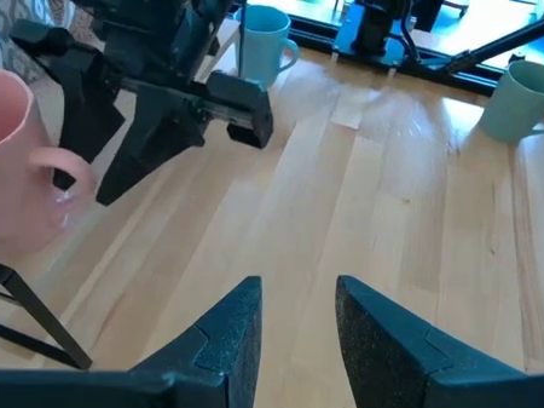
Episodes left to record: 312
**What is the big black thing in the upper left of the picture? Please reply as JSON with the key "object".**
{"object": "robot gripper"}

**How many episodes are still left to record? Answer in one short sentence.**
There are 312 episodes left to record.

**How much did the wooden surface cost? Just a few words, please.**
Can't tell from the photo

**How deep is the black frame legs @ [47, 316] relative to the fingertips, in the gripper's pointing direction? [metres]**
0.144

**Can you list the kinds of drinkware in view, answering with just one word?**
Mugs

